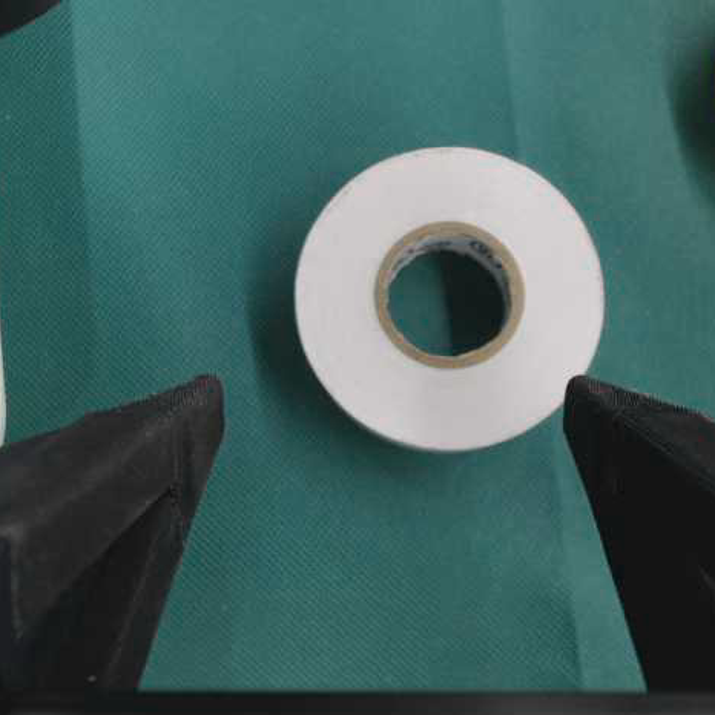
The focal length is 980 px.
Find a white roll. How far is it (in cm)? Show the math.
Position in the image: (473, 203)
Edge pixels: (296, 310), (602, 288)
Size in the image = √((602 - 296)² + (310 - 288)²) = 307 px
True size ≈ 7.5 cm
Distance = focal length · true size / size in the image = 980 · 7.5 / 307 = 23.9 cm
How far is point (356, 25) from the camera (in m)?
0.27
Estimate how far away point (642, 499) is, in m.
0.13
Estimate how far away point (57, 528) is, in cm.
10.6
